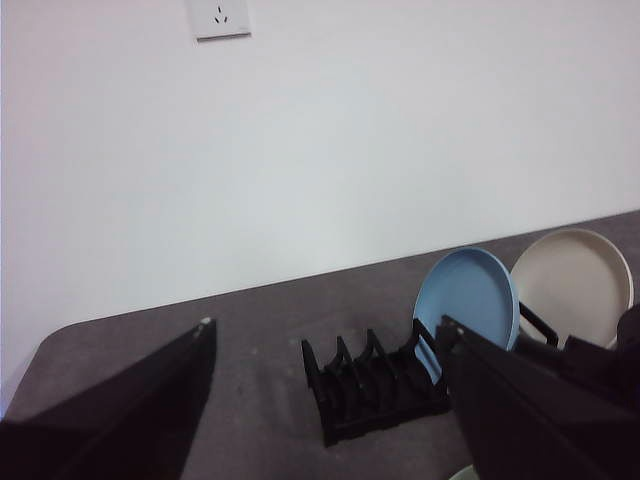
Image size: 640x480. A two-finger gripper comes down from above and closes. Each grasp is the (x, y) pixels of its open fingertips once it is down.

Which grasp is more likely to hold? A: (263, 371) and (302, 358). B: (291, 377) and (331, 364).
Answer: B

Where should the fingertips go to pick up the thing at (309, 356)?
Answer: [[299, 372], [322, 366]]

